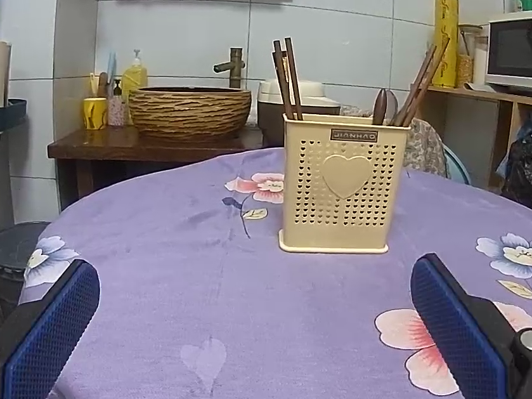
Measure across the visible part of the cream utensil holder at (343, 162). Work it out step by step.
True span ≈ 13.0 cm
Edges: (285, 182), (397, 187)
Span in the image = sqrt((397 - 285)^2 + (187 - 182)^2) = 112 px
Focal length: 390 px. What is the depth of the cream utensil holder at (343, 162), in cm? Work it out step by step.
Depth = focal length * true span / span in the image = 390 * 13.0 / 112 = 45.3 cm
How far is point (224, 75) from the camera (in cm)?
146.1
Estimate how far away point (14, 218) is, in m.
1.07
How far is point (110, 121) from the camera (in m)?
1.30
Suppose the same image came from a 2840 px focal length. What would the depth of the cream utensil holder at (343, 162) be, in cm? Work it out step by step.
Depth = focal length * true span / span in the image = 2840 * 13.0 / 112 = 329.6 cm
